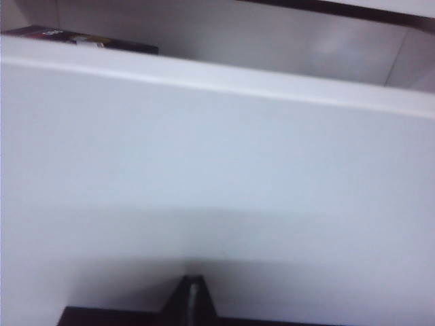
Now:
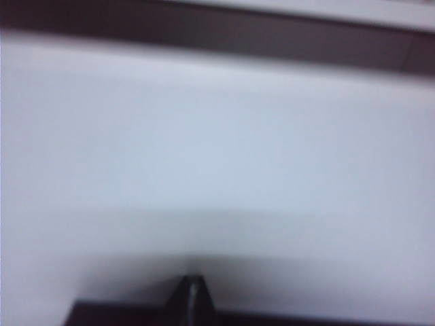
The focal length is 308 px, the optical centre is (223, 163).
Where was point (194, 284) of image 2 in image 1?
on the gripper
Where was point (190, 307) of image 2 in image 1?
on the gripper
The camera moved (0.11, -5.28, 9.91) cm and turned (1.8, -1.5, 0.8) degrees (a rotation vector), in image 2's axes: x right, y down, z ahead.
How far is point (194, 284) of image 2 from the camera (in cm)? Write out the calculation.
Same point in image 1: it moves with the camera, so can't triangulate
Estimated depth ≈ 9.0 cm
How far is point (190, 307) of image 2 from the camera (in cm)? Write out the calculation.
Same point in image 1: it moves with the camera, so can't triangulate
Estimated depth ≈ 8.3 cm
